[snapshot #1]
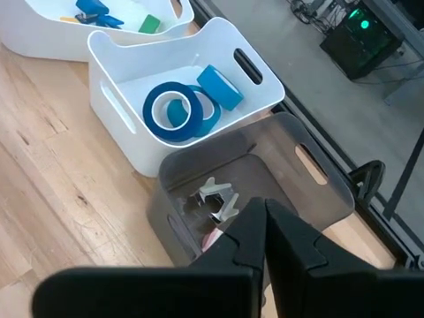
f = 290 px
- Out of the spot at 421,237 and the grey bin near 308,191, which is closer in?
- The grey bin near 308,191
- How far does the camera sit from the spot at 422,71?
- 2.52m
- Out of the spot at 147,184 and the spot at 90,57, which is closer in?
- The spot at 90,57
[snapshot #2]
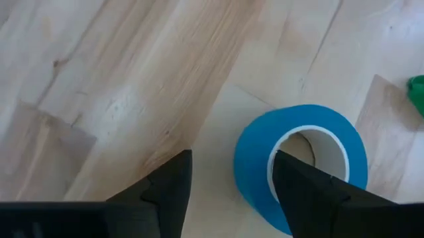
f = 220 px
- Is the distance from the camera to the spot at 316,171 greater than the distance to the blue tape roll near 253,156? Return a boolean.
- False
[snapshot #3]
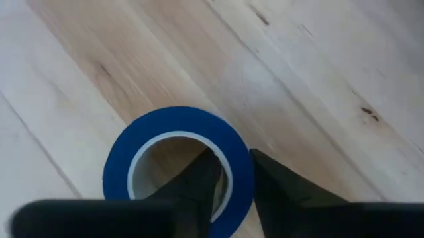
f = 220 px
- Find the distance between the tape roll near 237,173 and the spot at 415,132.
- 0.09m
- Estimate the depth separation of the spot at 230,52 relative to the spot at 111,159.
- 0.02m
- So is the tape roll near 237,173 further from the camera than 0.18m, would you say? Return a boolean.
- False
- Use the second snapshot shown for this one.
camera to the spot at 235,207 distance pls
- 0.12m
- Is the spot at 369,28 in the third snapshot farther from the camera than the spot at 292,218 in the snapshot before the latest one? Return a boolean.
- True
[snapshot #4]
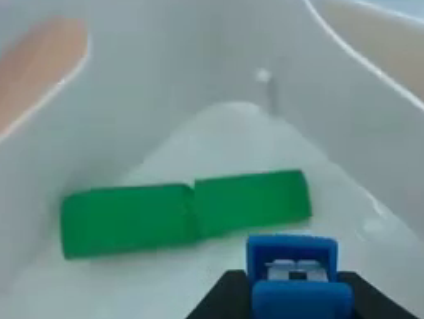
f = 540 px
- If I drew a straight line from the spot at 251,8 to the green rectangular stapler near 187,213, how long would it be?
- 0.06m
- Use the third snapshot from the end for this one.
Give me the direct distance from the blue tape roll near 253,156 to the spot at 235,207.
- 0.03m
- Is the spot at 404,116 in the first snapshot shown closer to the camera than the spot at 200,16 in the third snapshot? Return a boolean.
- False
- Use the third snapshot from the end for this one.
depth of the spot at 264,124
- 0.11m
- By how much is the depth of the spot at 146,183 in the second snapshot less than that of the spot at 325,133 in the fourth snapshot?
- 0.09m
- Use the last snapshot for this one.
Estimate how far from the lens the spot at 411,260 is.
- 0.15m
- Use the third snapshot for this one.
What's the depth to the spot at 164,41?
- 0.11m
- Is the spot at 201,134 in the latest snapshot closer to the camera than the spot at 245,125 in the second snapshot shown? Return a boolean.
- False
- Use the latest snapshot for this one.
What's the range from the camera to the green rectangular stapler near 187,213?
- 0.15m
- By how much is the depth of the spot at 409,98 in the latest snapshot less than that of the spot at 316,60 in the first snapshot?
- 2.36m
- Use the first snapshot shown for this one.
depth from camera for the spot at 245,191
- 0.35m
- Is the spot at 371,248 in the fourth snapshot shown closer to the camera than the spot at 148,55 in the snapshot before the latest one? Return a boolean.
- False
